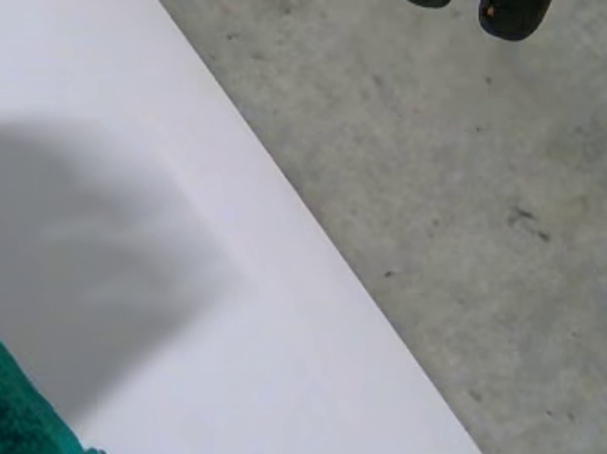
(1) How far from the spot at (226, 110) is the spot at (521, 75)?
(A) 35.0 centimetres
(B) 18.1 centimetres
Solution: (B)
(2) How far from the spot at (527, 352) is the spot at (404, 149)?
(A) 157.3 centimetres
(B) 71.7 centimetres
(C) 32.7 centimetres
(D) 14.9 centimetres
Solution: (D)
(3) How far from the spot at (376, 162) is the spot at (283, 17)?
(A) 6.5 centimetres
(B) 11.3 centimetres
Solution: (B)
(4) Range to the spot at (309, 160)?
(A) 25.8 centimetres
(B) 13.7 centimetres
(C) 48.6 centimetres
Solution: (C)
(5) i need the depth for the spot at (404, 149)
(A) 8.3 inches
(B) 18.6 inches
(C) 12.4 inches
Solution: (B)
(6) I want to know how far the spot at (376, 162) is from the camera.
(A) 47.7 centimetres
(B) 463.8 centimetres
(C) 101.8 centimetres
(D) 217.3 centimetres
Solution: (A)
